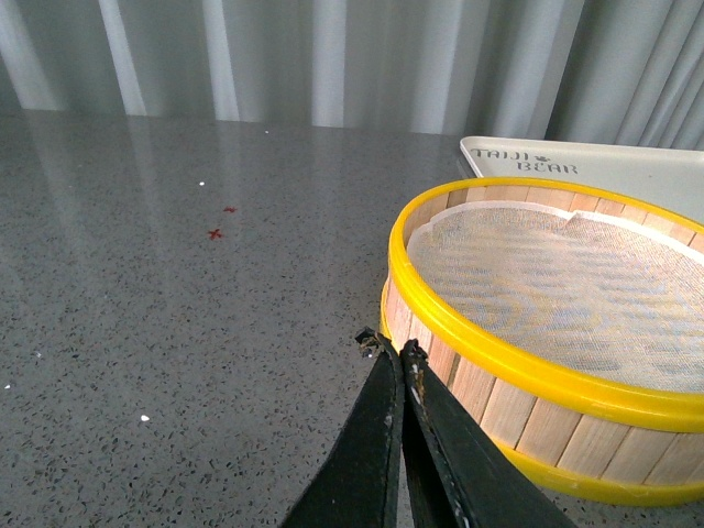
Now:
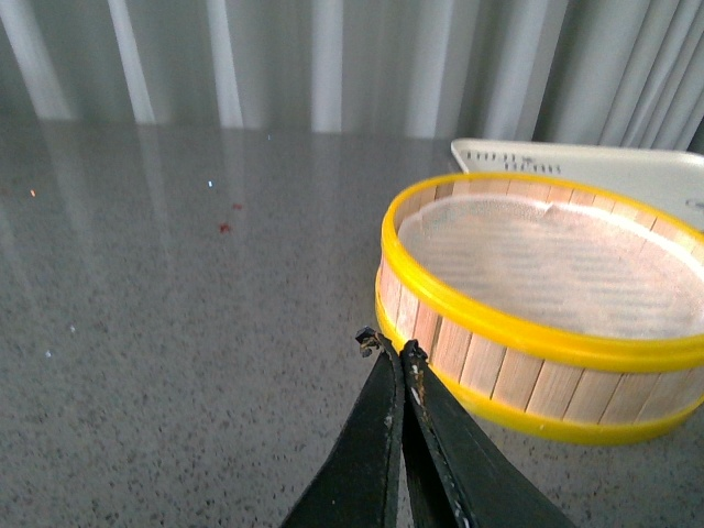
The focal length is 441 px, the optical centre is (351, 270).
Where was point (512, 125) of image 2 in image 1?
[524, 122]
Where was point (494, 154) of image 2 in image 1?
[506, 152]
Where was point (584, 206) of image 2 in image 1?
[612, 216]
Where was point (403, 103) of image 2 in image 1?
[409, 97]
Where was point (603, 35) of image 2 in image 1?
[625, 26]
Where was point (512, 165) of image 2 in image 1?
[525, 164]
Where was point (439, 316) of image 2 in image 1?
[456, 354]
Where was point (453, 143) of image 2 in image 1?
[462, 141]
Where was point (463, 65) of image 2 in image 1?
[474, 57]
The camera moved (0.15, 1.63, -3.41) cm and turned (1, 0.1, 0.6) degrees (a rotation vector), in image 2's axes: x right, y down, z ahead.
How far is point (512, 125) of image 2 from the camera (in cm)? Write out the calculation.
In image 1: (524, 122)
Lens distortion: small
Without the rotation = (524, 122) rotated by (-1, -0.1, -0.6) degrees = (521, 129)
Disparity in x = 521 − 512 = 9 px, too small to triangulate
Estimated depth ≈ 68.1 cm
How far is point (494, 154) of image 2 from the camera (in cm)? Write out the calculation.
In image 1: (506, 152)
Lens distortion: small
Without the rotation = (506, 152) rotated by (-1, -0.1, -0.6) degrees = (503, 159)
Disparity in x = 503 − 494 = 9 px, too small to triangulate
Estimated depth ≈ 65.2 cm
